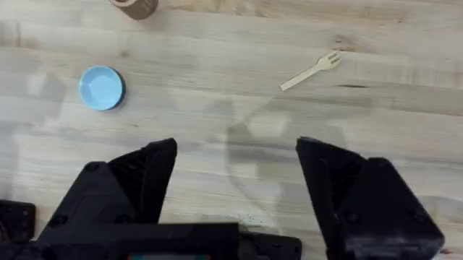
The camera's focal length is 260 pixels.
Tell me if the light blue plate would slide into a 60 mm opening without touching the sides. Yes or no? no
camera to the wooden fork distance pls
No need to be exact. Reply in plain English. It's 453 mm away.
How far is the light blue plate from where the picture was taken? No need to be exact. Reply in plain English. Depth: 475 mm.
